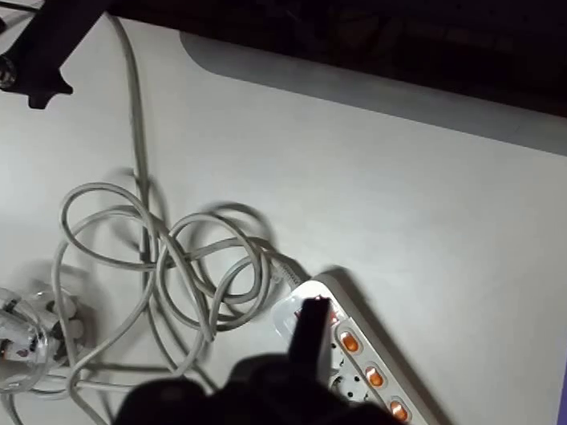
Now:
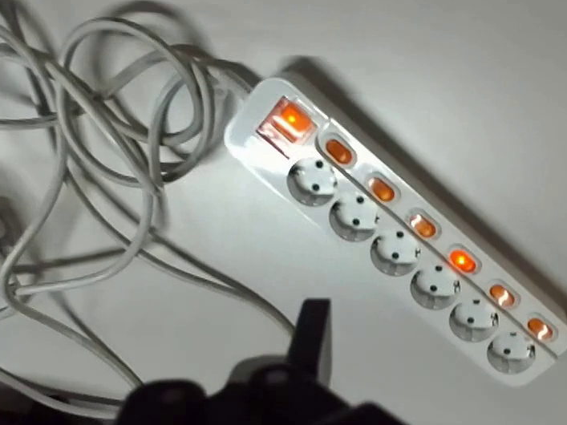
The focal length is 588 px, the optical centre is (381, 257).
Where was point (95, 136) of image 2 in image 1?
[177, 285]
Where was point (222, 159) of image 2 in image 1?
[264, 324]
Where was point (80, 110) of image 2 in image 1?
[173, 264]
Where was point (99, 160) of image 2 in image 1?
[174, 303]
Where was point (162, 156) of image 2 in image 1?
[220, 310]
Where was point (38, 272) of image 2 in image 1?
[95, 370]
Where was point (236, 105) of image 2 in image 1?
[284, 289]
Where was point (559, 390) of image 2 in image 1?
out of view
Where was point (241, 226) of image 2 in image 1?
hidden
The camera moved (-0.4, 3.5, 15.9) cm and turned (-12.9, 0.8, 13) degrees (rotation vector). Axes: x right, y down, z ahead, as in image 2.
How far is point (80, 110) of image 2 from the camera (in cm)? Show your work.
Match in image 1: (173, 264)
Lens distortion: small
Without the rotation = (173, 264) rotated by (12.9, -0.8, -13) degrees = (153, 180)
Disparity in x = 153 - 80 = 73 px
Pixels from centre = 153 - 381 = -228 px
Depth = (focal length * move right - pixels from centre * move ahead) / disparity = (588 * (-0.4) - (-228) * 15.9) / 73 = (-235.2 - (-3625.2)) / 73 = 3390 / 73 = 46.4 cm
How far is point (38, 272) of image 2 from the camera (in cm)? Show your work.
Match in image 1: (95, 370)
Lens distortion: small
Without the rotation = (95, 370) rotated by (12.9, -0.8, -13) degrees = (111, 298)
Disparity in x = 111 - 38 = 73 px
Pixels from centre = 111 - 381 = -270 px
Depth = (focal length * move right - pixels from centre * move ahead) / disparity = (588 * (-0.4) - (-270) * 15.9) / 73 = (-235.2 - (-4293)) / 73 = 4057.8 / 73 = 55.6 cm
